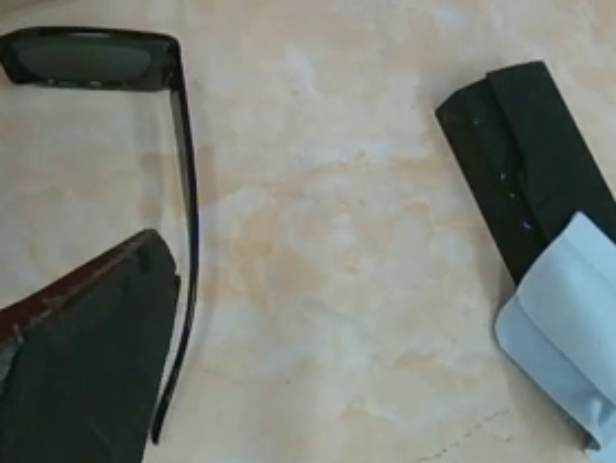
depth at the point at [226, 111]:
385 mm
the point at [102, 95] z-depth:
370 mm
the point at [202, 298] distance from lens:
360 mm
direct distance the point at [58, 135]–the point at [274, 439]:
150 mm
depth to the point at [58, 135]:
360 mm
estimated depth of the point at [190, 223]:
362 mm
